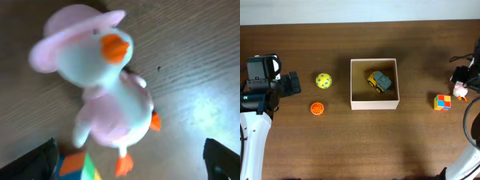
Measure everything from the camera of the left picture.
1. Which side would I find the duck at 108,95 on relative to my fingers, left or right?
Left.
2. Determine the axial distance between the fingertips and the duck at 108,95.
21 millimeters.
